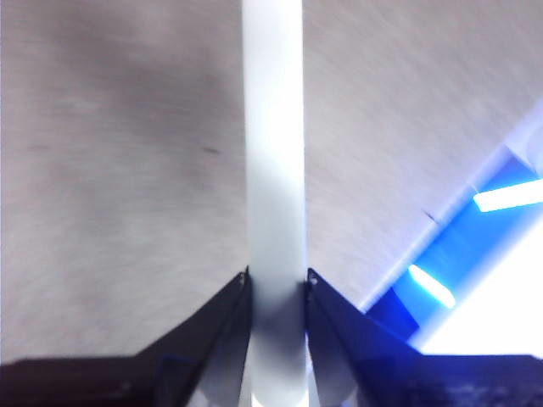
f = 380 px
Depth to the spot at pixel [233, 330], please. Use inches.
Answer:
4.0 in
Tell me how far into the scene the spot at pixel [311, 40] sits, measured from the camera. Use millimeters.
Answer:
267 mm
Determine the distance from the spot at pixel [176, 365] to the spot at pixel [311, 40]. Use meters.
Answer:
0.250 m
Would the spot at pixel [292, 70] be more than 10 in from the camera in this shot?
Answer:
Nope
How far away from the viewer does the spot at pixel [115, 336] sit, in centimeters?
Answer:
27.3 cm
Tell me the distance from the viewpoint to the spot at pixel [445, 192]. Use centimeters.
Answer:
26.1 cm
